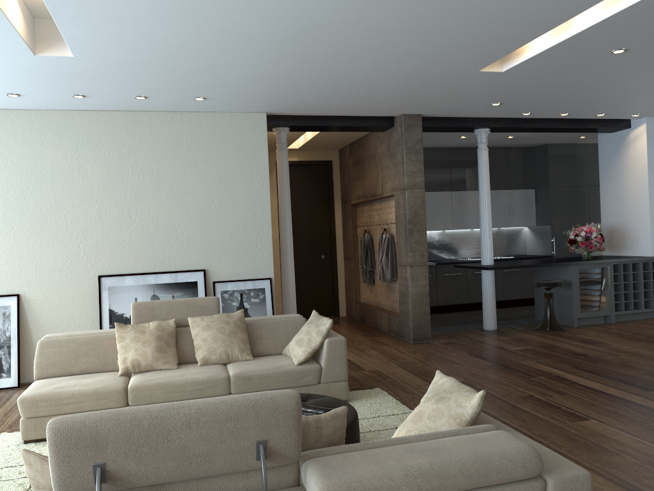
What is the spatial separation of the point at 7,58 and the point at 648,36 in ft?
17.2

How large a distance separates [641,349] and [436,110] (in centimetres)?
373

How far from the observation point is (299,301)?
397 inches

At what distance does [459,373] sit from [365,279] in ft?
11.4

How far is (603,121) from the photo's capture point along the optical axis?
8508 mm

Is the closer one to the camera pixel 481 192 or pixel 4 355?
pixel 4 355

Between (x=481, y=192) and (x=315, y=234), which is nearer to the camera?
(x=481, y=192)

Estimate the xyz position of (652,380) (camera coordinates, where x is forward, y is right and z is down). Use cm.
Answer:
(519, 298, 124)

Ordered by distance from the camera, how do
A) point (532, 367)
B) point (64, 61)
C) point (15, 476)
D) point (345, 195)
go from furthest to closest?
point (345, 195)
point (532, 367)
point (64, 61)
point (15, 476)

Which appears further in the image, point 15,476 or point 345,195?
point 345,195

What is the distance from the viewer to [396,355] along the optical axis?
22.3 ft

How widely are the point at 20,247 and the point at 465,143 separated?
23.8 feet

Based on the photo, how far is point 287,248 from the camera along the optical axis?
738 centimetres

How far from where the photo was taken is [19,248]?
20.3 feet

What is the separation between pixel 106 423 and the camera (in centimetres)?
173

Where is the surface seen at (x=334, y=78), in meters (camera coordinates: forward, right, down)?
(5.55, 0.07, -1.63)

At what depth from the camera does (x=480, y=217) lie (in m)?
8.20

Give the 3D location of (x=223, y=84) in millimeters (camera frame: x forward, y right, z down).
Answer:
(5579, -1016, -1582)

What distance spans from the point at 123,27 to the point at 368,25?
175cm

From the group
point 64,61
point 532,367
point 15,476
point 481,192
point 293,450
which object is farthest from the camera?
point 481,192

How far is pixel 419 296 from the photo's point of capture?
292 inches

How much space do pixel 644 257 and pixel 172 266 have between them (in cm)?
672

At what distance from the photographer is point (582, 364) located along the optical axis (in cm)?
591
